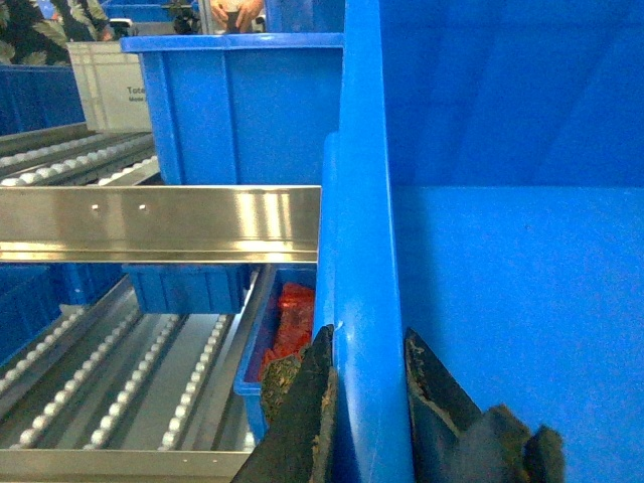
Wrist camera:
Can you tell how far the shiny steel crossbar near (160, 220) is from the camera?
It's 46.9 centimetres away.
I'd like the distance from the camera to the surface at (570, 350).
I'd estimate 24.4 centimetres.
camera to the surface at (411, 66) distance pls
That's 21.7 centimetres.
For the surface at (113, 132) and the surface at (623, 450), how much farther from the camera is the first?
The gap is 86.8 centimetres.
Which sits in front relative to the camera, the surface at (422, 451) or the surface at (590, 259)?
That's the surface at (422, 451).
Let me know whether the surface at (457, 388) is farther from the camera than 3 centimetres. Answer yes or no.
yes
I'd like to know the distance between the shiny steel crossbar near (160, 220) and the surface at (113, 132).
Roughly 77.0 centimetres.
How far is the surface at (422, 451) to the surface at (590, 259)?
~25.5 centimetres
